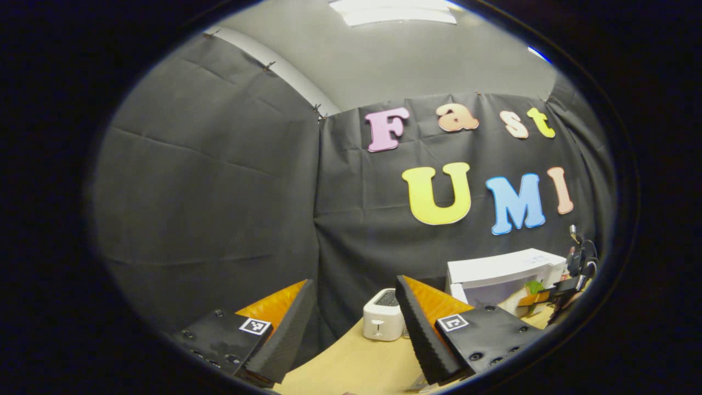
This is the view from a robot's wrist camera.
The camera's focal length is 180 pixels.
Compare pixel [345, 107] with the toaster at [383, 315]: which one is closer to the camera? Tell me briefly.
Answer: The toaster at [383, 315], by the look of it.
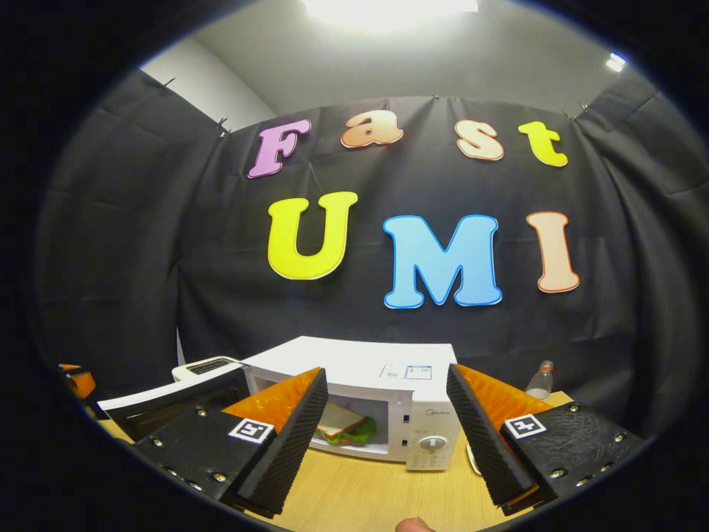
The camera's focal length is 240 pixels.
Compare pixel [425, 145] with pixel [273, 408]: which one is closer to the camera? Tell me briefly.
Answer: Pixel [273, 408], by the look of it.
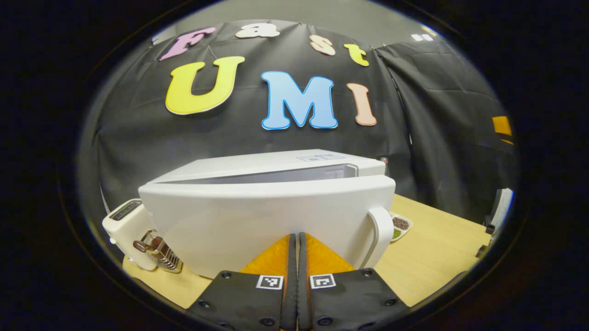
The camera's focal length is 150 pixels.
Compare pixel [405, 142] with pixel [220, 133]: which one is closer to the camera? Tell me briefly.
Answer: Pixel [220, 133], by the look of it.
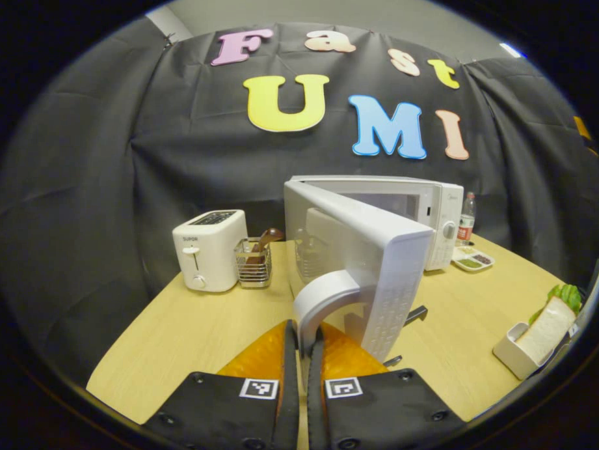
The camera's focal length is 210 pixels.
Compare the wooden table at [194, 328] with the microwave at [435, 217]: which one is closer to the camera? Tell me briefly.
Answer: The wooden table, by the look of it.
